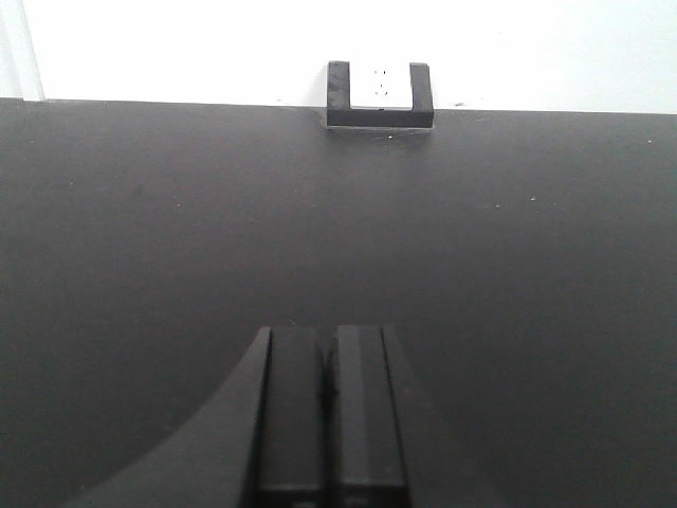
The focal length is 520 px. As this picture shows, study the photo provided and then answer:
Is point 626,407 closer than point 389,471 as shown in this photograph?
No

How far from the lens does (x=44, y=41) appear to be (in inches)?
28.80

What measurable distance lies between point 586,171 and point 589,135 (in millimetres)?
137

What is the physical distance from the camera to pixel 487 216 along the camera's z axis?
0.486m

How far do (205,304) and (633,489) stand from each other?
0.268 meters

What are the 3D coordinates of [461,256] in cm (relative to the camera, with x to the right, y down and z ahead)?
(11.0, 2.2, 42.6)

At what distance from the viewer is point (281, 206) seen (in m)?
0.492

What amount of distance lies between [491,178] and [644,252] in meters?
0.173

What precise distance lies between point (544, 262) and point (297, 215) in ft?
0.697

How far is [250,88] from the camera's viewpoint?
2.549 feet

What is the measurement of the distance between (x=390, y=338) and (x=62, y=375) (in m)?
0.263

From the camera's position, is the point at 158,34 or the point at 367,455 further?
the point at 158,34

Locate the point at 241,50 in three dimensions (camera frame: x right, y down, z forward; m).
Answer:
(-0.120, -0.256, 0.748)

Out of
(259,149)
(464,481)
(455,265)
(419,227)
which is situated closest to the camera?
(464,481)

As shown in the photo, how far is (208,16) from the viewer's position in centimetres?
72.4

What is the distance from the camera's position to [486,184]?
554mm

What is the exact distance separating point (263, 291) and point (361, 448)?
304 mm

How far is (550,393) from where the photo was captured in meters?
0.303

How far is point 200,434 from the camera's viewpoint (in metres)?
0.080

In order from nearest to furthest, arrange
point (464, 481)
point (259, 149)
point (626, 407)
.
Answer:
point (464, 481), point (626, 407), point (259, 149)

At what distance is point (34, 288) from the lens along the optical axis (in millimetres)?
374

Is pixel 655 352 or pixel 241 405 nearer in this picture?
pixel 241 405

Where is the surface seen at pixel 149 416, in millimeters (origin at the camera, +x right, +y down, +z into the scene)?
(-94, 100, 282)
